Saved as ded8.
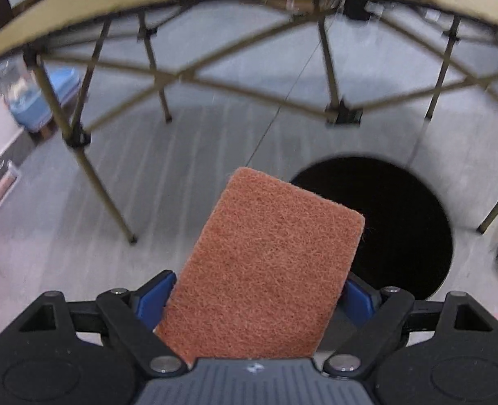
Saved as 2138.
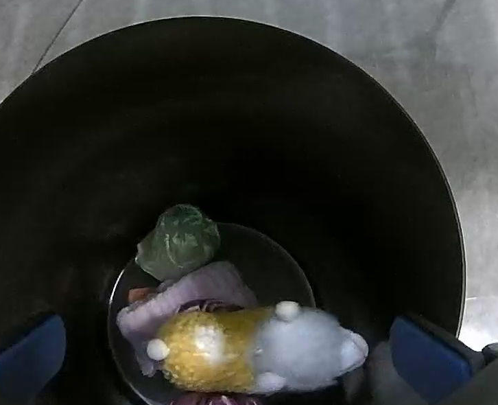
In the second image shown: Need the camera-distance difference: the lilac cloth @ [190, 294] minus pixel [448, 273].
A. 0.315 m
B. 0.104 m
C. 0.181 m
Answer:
C. 0.181 m
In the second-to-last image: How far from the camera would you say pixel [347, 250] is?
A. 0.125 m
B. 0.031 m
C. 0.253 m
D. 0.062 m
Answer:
A. 0.125 m
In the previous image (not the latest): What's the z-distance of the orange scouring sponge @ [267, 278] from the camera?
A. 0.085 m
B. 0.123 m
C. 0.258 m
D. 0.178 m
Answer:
B. 0.123 m
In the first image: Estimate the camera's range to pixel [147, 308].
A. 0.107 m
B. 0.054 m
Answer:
A. 0.107 m
